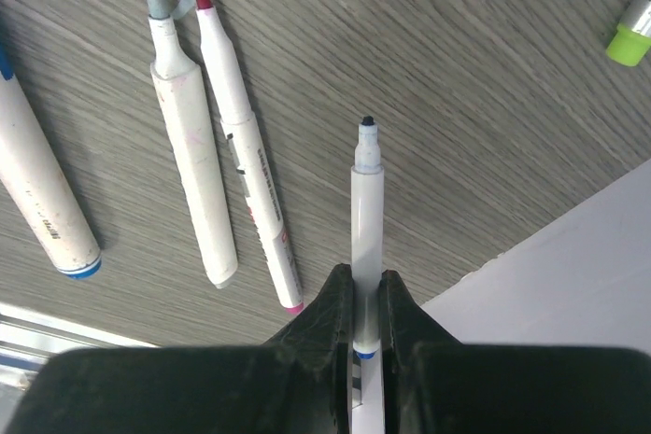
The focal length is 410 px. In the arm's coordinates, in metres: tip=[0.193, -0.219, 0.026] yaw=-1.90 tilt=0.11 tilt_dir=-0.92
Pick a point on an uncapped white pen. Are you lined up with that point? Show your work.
Uncapped white pen: at (366, 186)
Going straight down, the gripper lands at: (365, 239)
Offset right in the picture ≈ 0.000 m
Offset up in the picture ≈ 0.051 m
Picture right, in the arm's axes = (cos(yaw), sin(yaw)) = (cos(-1.90), sin(-1.90)) = (-0.323, -0.946)
Picture up, in the arm's axes = (-sin(yaw), cos(yaw)) = (0.946, -0.323)
Move = offset right × picture right + offset up × picture up = 0.000 × (-0.323, -0.946) + 0.051 × (0.946, -0.323) = (0.048, -0.016) m
Goal = tip + move = (0.193, -0.219) + (0.048, -0.016) = (0.241, -0.235) m
Distance to move = √(0.048² + (-0.016)²) = 0.051 m
Lined up (within 0.02 m)? 0.051 ≥ 0.02, so no
